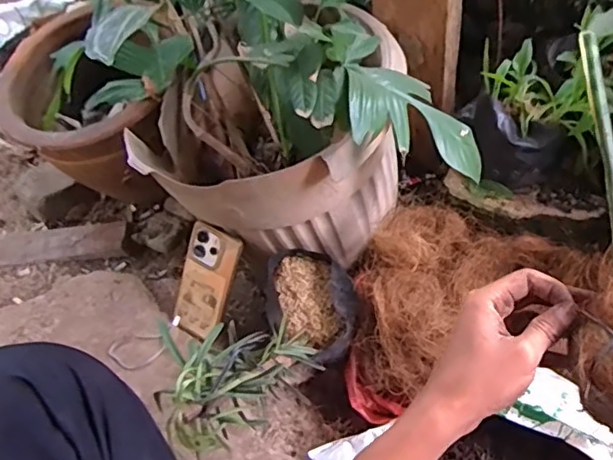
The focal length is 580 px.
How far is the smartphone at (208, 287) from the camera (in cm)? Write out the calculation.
Edge pixels: (220, 230), (189, 334)
Physical size across the view ≈ 15.1 cm
Apparent size = sqrt((220 - 189)^2 + (334 - 230)^2) = 109 px
Distance = focal length * physical size / apparent size = 580 * 15.1 / 109 = 80.3 cm
